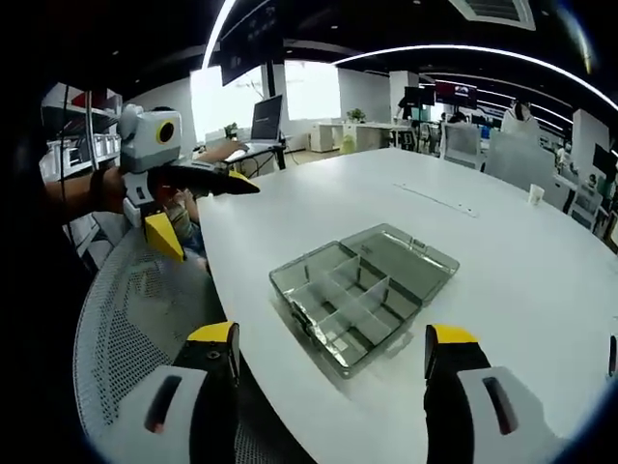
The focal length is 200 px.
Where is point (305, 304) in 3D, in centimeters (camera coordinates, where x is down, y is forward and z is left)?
(9.0, 25.9, 2.6)

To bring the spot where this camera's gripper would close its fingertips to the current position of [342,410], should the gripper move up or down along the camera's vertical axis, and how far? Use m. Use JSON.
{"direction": "down", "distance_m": 0.119}

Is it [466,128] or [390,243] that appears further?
[466,128]

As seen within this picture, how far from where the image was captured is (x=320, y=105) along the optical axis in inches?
179.18

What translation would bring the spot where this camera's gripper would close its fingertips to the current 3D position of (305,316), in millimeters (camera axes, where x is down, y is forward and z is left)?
(30, 77, 32)

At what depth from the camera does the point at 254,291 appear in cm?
29.6

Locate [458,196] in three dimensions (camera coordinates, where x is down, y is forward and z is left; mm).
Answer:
(-124, 544, -422)

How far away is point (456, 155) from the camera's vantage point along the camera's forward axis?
1762 millimetres

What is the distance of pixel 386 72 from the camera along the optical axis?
4621 millimetres

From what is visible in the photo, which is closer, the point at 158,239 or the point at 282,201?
the point at 158,239

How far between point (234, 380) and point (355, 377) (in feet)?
0.517

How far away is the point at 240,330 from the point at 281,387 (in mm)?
99

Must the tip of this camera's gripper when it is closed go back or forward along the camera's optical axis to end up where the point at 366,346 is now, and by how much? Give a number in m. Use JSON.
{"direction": "forward", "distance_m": 0.083}

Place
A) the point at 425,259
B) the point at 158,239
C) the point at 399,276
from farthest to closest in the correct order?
the point at 425,259 > the point at 399,276 > the point at 158,239

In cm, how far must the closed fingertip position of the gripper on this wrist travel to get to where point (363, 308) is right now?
10.7

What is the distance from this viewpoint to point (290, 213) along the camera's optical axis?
0.507 meters

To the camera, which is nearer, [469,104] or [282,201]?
[282,201]

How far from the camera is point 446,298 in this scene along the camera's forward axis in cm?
25.2

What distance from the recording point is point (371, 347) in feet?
0.685

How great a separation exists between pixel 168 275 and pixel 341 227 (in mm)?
341

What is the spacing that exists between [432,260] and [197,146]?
4.325 m

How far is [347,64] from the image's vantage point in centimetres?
424.5

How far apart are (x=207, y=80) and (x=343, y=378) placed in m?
5.069

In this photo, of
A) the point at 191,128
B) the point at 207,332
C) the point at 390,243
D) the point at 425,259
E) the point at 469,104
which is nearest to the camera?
the point at 207,332

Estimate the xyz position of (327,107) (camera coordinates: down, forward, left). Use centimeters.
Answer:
(-339.6, 465.8, -5.8)

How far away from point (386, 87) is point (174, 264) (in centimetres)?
718.9

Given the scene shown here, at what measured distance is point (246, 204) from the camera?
22.88 inches
